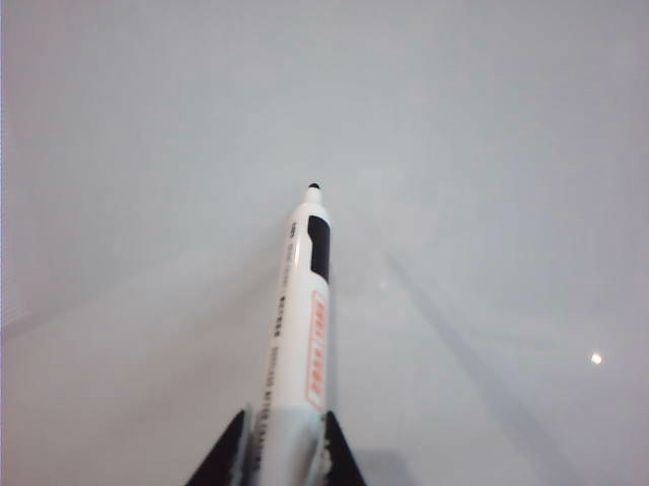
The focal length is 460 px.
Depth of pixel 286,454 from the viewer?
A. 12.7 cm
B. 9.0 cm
B.
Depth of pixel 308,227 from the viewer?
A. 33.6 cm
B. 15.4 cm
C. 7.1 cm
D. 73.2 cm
B.
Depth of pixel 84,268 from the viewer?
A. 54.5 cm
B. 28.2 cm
B.
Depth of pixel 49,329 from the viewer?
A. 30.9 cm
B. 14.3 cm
A.
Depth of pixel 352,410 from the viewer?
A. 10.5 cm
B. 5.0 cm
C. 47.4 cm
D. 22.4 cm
D.
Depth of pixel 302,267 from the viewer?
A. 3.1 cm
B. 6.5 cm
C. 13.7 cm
C.
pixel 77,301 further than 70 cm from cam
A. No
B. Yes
A.
